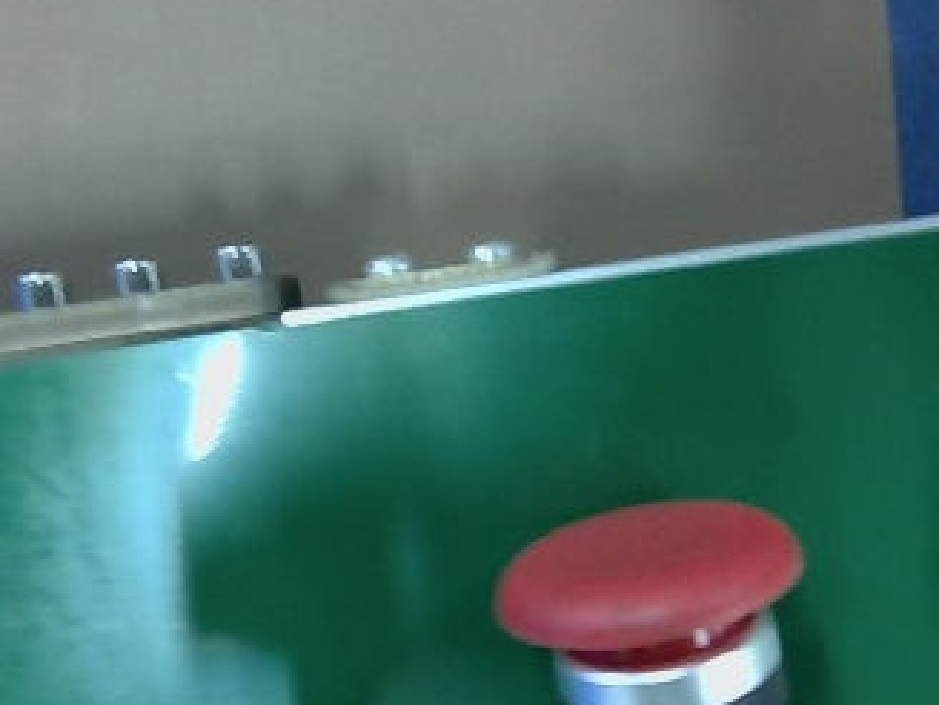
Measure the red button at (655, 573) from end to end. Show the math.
Actual size ≈ 4.3 cm
Edges: (497, 598), (800, 552)
Size in the image = √((800 - 497)² + (598 - 552)²) = 306 px
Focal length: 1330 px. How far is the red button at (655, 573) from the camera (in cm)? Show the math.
Depth = focal length · actual size / size in the image = 1330 · 4.3 / 306 = 18.7 cm
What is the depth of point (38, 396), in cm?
18.7
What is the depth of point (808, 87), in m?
0.246
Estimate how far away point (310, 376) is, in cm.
18.7
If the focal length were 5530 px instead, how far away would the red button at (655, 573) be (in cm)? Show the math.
Depth = focal length · actual size / size in the image = 5530 · 4.3 / 306 = 77.7 cm
